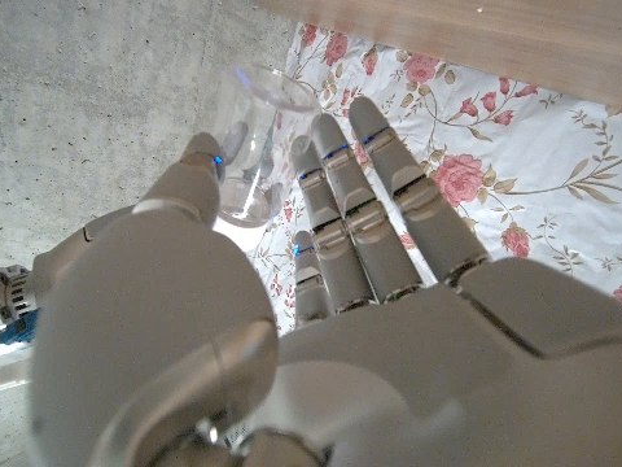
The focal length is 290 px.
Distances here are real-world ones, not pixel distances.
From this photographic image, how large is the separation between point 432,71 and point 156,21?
0.543m

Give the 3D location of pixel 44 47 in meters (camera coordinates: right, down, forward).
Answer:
(-0.467, -0.299, 0.493)

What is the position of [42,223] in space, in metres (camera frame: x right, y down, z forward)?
(-0.603, -0.020, 0.621)

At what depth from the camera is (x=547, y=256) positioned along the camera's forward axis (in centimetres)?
41.6

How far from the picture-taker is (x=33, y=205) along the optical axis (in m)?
0.594

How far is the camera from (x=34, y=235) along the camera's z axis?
62.1 cm

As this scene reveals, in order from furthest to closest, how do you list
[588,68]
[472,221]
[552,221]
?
1. [472,221]
2. [552,221]
3. [588,68]

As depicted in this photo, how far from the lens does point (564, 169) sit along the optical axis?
15.49 inches

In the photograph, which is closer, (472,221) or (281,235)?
(472,221)

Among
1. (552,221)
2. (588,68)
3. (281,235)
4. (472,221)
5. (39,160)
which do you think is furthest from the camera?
(281,235)

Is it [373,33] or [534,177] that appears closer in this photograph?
[534,177]

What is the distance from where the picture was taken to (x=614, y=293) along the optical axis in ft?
1.224

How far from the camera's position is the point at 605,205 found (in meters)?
0.370

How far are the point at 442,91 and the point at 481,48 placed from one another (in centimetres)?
14.9

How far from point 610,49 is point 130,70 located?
0.727 meters

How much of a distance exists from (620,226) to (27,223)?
1019 millimetres

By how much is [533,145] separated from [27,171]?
0.890 metres

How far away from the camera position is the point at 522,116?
0.417 m

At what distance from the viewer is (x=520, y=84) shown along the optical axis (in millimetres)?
416

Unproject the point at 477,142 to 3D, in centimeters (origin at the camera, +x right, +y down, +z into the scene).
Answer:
(25.5, -12.9, 45.8)

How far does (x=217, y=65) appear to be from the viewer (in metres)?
0.700

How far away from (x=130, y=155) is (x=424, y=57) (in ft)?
2.137
